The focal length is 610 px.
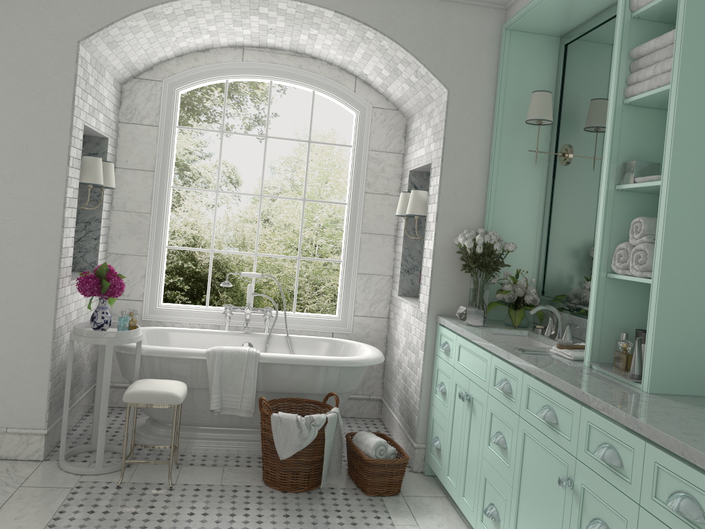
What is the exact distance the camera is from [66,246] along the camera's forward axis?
406cm

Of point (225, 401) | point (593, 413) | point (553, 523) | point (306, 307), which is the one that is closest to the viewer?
point (593, 413)

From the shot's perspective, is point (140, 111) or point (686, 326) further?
point (140, 111)

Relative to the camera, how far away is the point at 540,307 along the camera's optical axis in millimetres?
3673

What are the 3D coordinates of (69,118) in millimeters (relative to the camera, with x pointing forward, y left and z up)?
(3969, 1843, 780)

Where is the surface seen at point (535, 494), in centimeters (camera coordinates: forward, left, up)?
(272, -82, -114)

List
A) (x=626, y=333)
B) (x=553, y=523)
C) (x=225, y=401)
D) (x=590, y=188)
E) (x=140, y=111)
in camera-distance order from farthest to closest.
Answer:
1. (x=140, y=111)
2. (x=225, y=401)
3. (x=590, y=188)
4. (x=626, y=333)
5. (x=553, y=523)

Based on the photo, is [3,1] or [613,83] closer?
[613,83]

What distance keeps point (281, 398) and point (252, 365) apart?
306mm

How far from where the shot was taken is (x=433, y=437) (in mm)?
4234

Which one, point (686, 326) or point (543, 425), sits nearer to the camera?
point (686, 326)

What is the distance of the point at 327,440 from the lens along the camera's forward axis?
3.86m

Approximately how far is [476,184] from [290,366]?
1.87 m

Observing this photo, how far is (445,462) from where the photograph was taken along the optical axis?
12.9 ft

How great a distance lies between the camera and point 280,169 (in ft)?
34.2

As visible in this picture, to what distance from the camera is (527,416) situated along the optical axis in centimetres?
285

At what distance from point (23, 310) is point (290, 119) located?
7.03m

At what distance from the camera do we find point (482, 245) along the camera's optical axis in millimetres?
4080

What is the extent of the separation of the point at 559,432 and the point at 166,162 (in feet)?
12.9

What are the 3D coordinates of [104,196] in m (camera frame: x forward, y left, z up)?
(4.94, 2.01, 0.34)

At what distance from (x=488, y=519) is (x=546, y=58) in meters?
3.09

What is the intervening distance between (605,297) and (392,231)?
281 cm

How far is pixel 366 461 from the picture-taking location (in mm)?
3895
